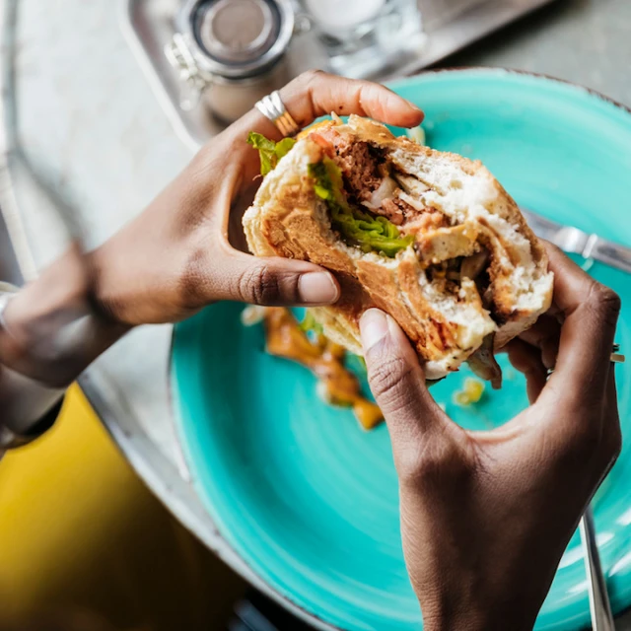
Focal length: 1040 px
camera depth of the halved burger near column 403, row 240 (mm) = 355
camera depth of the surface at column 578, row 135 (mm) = 462
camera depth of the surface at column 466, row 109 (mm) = 479
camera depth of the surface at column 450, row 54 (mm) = 518
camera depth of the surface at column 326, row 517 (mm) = 473
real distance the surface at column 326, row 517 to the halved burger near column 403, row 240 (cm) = 16.9
